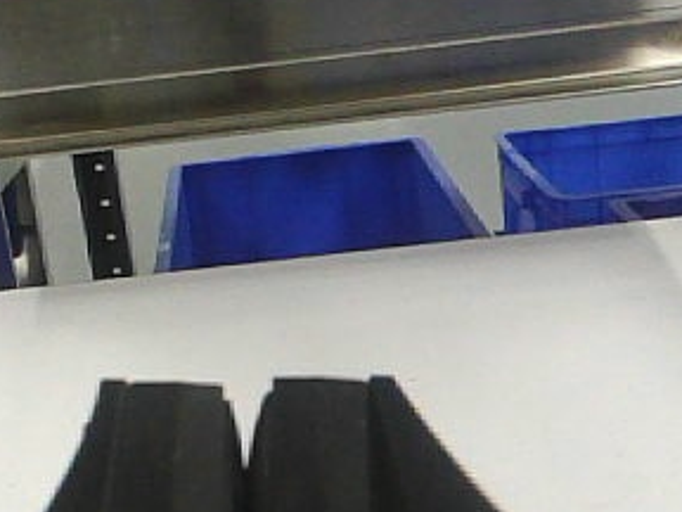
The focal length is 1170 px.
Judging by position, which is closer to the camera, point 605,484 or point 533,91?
point 605,484

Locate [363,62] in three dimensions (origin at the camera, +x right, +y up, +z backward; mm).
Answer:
(11, 95, -570)

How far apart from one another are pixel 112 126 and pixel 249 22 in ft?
0.301

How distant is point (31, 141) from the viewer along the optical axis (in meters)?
0.566

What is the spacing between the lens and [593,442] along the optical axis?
0.439 m

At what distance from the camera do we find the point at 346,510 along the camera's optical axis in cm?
9.5

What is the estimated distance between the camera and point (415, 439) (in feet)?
0.338

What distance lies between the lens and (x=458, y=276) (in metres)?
0.539

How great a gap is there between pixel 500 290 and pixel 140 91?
198mm

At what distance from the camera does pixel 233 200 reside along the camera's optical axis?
1452mm

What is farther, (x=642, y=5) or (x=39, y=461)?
(x=642, y=5)

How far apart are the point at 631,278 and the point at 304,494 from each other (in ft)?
1.501

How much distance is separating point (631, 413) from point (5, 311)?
280 mm

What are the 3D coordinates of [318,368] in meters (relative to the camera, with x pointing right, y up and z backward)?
(-0.010, -0.047, -0.500)

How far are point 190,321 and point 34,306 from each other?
0.260 ft

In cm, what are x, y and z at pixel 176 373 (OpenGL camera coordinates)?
(-7.2, -5.1, -51.0)

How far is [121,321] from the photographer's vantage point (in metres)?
0.526

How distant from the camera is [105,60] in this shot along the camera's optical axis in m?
0.526

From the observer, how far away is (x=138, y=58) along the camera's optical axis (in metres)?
0.527

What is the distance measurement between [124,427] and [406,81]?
1.614 feet
